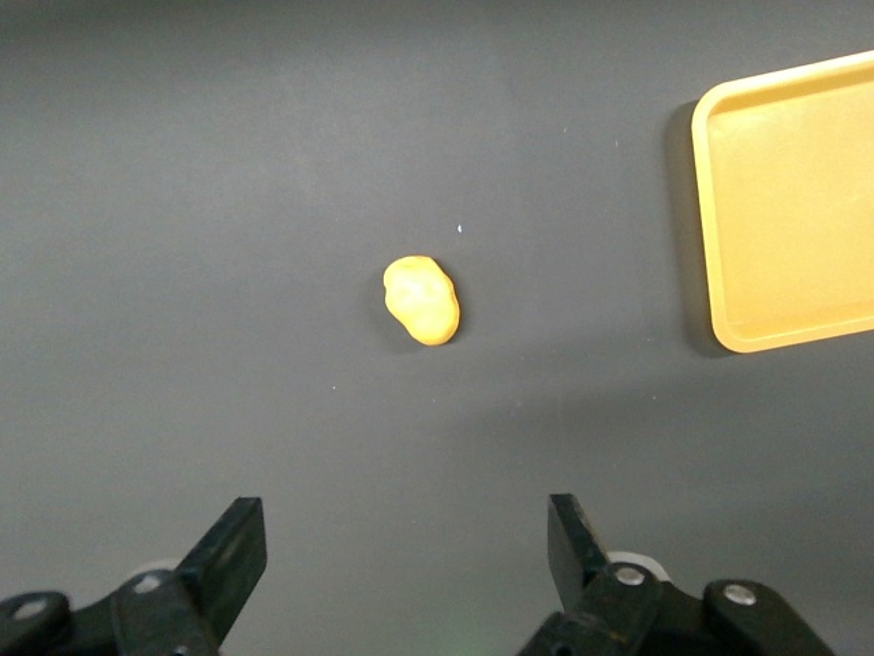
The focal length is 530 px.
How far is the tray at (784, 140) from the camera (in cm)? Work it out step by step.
True size ~ 26.6 cm
Opposite edges: (780, 72), (809, 341)
Size in pixels = sqrt((809 - 780)**2 + (341 - 72)**2) = 271 px
Distance from the camera = focal length * true size / size in pixels = 530 * 26.6 / 271 = 52.0 cm
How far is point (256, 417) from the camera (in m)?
0.595
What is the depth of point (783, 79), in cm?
49.2
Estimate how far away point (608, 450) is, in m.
0.597
